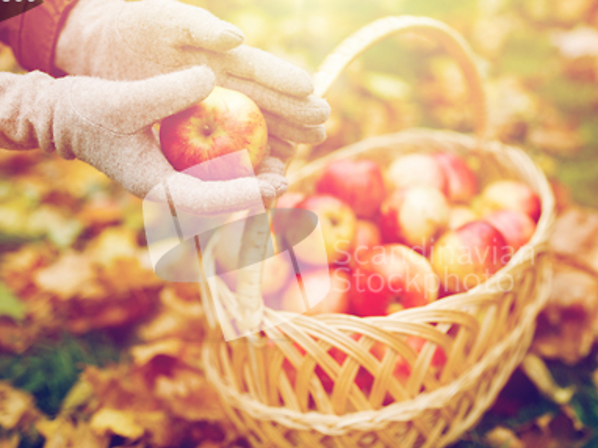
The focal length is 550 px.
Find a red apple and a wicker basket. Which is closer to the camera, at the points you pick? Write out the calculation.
Red apple: at (216, 137), depth ≈ 40.3 cm
Wicker basket: at (451, 323), depth ≈ 48.7 cm
Comparison: 40.3 < 48.7
Closer to the camera: red apple
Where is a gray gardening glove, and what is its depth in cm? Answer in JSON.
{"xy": [105, 129], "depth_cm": 37.9}
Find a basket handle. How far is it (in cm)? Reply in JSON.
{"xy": [324, 85], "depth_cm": 44.6}
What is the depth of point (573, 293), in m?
0.657
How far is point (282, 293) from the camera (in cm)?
55.7
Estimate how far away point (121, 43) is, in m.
0.402
